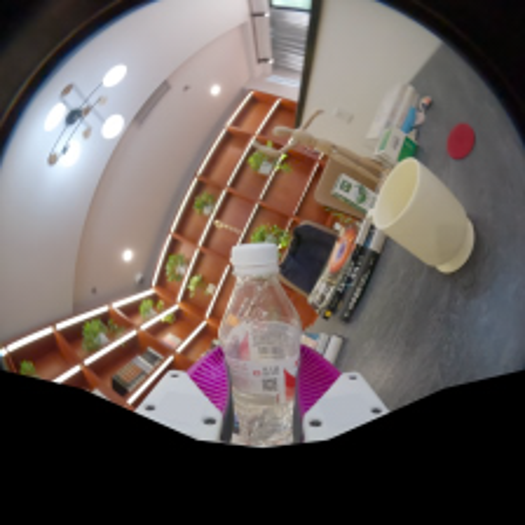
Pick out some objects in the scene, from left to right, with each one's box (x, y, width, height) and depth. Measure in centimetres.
green potted plant: [138, 300, 17, 21], 211.1 cm
green potted plant: [166, 253, 22, 28], 244.2 cm
wooden shelf: [176, 183, 44, 61], 257.2 cm
green potted plant: [188, 274, 28, 24], 250.8 cm
green potted plant: [195, 190, 21, 26], 237.6 cm
wooden shelf: [199, 131, 52, 57], 248.9 cm
wooden shelf: [206, 195, 49, 65], 249.7 cm
wooden shelf: [232, 91, 45, 43], 239.8 cm
green potted plant: [248, 141, 43, 35], 224.6 cm
green potted plant: [251, 225, 40, 26], 228.8 cm
wooden shelf: [260, 98, 35, 43], 235.1 cm
green and white box: [330, 173, 47, 40], 42.6 cm

